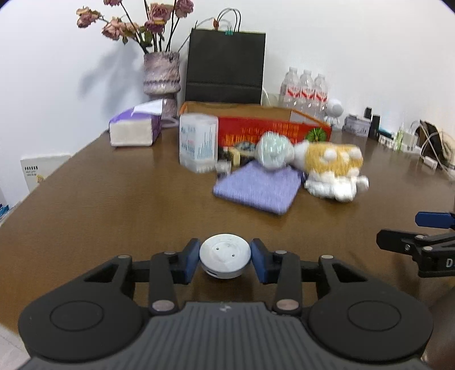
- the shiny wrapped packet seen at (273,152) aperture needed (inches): 2
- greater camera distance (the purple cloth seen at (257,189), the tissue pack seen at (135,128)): tissue pack
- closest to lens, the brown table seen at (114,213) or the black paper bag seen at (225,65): brown table
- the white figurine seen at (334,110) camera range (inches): 29
